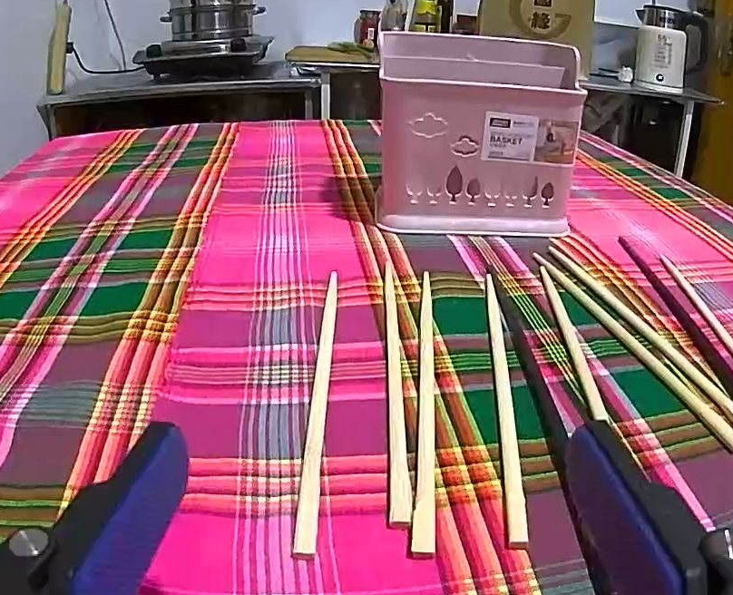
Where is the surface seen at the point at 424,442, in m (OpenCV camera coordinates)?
(0.022, 0.056, 0.212)

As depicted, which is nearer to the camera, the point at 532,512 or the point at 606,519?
the point at 606,519

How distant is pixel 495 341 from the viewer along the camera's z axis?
273 millimetres

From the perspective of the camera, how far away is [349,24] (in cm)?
160.5

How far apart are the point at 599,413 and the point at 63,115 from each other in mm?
1482

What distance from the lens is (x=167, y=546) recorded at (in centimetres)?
16.5

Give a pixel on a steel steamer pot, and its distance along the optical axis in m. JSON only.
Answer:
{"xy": [213, 7], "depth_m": 1.281}

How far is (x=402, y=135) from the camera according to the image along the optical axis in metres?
0.37

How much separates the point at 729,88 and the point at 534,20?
27.19 inches

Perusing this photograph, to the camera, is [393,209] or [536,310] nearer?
[536,310]

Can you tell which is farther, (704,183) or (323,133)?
(704,183)

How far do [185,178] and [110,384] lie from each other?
31.3 cm

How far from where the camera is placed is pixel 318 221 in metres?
0.41

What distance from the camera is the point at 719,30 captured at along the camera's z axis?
1.25 m

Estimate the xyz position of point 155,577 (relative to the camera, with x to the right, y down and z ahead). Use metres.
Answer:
(-0.068, 0.090, 0.154)

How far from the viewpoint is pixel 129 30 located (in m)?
1.56

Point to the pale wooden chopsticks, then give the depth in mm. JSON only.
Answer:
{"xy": [316, 411], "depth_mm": 228}

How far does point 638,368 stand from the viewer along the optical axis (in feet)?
0.84

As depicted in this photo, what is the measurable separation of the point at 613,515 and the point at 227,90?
1.32 metres
